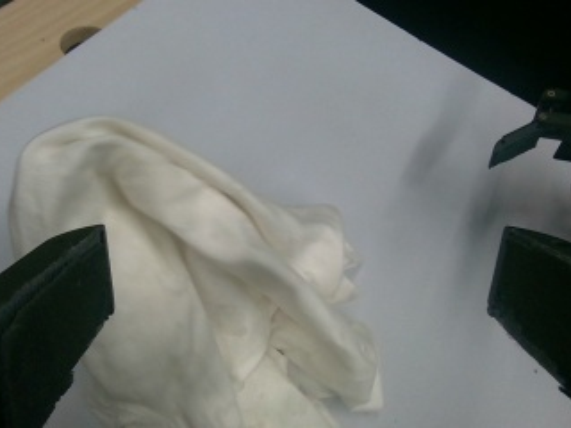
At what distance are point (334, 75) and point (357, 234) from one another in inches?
6.91

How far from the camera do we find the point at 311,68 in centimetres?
39.7

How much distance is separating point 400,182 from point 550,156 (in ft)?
0.661

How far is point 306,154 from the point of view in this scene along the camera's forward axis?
35.2 centimetres

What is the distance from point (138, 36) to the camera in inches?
13.96

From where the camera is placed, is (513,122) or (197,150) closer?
(197,150)

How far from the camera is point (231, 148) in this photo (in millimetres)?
333

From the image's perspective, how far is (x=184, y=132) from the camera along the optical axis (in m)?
0.328

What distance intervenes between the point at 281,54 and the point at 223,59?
2.41 inches

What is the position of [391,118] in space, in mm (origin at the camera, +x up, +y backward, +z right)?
(96, -396, 106)

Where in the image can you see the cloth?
(218,295)

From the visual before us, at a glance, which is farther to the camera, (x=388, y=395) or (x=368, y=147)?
(x=368, y=147)

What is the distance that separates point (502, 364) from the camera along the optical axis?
31.4cm

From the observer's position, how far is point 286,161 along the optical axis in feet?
1.125

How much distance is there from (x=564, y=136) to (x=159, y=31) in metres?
0.357

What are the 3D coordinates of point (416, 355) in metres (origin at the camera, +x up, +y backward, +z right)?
(-0.108, -0.298, 0.099)

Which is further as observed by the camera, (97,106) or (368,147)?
(368,147)

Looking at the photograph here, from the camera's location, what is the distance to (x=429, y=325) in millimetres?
311
